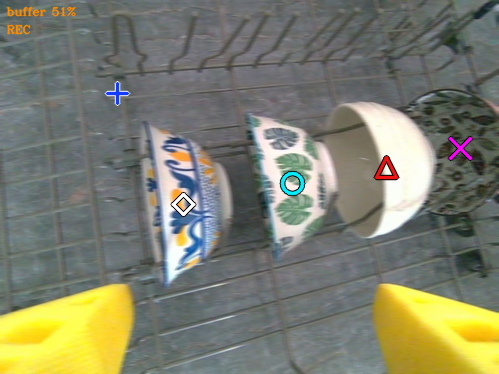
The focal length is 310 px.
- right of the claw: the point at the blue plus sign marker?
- No
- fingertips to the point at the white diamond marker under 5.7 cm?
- No
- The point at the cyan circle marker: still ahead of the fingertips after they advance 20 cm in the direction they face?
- No
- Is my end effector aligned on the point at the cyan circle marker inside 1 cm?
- No
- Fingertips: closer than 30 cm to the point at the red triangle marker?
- Yes
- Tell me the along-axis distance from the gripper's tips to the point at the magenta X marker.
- 22.7 cm
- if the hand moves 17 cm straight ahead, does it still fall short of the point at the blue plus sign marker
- Yes
